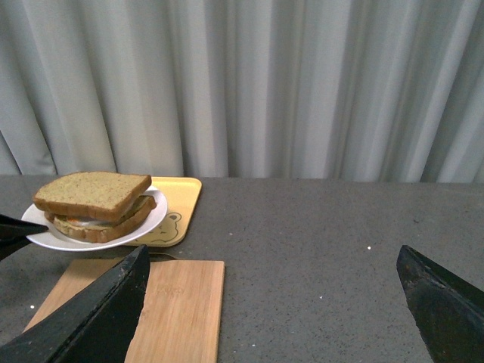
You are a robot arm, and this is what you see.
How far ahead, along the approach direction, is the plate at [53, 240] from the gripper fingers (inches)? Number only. 9.3
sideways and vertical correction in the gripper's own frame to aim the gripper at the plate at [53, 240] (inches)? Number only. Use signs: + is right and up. [-10.4, -7.7]
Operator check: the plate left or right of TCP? left
